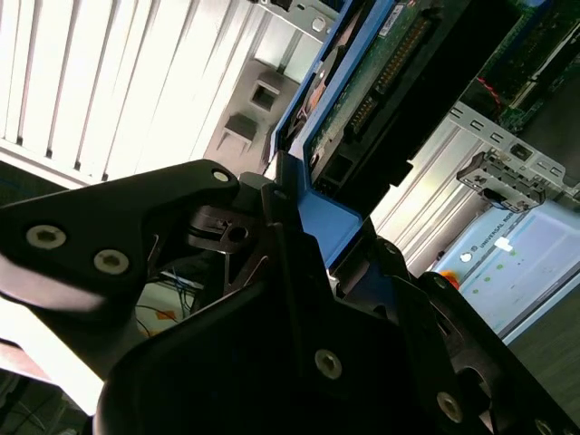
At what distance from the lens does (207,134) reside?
1.576 ft

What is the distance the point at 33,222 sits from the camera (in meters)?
0.068

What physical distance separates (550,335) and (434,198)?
1.887 metres

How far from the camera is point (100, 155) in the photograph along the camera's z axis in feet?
1.640

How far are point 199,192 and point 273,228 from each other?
0.073ft

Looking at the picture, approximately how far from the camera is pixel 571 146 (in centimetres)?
36.2

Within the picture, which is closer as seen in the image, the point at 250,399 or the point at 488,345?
the point at 250,399

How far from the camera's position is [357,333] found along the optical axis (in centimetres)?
8.2

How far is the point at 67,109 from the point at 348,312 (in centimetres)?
51.4

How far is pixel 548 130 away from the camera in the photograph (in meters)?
0.405

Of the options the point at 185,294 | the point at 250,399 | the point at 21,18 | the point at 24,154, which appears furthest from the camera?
the point at 185,294

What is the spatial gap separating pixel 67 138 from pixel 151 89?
14.6 centimetres

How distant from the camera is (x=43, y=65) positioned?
0.439 meters

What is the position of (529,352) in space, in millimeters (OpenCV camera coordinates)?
(1309, 749, 1928)

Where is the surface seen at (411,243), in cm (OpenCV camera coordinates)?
(19.3, 4.4, 56.4)

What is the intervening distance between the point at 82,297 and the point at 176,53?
17.01 inches

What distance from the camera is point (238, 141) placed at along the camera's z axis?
0.474m

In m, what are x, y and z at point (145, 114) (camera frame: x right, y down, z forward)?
(-0.188, -0.132, 0.468)

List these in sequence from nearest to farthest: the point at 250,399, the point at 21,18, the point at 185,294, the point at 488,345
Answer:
the point at 250,399, the point at 488,345, the point at 21,18, the point at 185,294

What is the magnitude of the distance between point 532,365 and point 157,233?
2485mm

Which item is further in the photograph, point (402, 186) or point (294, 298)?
point (402, 186)

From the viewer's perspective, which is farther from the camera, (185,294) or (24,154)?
(185,294)

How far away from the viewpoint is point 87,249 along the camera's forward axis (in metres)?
0.068
